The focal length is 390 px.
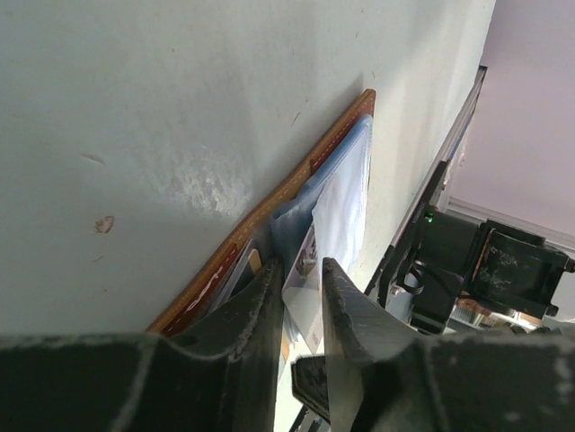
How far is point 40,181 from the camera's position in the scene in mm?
64

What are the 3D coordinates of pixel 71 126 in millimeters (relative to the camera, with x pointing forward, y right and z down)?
(65, -36, -15)

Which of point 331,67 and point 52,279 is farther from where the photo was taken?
point 331,67

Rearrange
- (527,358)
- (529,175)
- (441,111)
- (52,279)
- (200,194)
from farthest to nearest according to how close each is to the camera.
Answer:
(529,175) > (441,111) > (200,194) > (52,279) > (527,358)

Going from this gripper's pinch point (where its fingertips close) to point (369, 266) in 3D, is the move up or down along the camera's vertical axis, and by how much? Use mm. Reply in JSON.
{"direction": "down", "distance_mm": 25}

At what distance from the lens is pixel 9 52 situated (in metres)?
0.054

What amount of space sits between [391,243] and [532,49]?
389 mm

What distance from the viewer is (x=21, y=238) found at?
64 millimetres

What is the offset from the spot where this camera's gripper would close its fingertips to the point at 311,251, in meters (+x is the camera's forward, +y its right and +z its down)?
(0.000, 0.004, -0.005)

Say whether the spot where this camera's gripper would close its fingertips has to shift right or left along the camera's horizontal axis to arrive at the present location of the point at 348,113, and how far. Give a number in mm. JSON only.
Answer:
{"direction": "right", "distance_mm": 20}

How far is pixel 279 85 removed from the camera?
0.114 meters

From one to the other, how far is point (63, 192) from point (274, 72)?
2.57 inches

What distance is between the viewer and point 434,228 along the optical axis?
1.386 ft

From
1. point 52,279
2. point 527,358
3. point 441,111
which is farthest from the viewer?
point 441,111

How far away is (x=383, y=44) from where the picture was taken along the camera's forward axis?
0.177 meters

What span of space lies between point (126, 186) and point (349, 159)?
9.8 centimetres

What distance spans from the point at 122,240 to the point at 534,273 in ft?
1.308

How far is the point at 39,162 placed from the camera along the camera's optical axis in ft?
0.206

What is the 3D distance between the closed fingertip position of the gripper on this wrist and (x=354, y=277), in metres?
0.147

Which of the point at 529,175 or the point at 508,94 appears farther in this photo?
the point at 529,175

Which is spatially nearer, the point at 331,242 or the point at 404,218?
the point at 331,242

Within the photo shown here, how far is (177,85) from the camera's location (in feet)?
0.267

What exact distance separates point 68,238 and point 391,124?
7.86 inches

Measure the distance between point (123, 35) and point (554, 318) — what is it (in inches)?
16.79

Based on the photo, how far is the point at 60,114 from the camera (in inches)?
2.48

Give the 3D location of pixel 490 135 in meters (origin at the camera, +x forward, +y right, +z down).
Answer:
(0.650, 0.351, -0.139)

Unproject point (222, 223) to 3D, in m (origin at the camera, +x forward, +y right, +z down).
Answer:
(0.113, -0.019, 0.002)
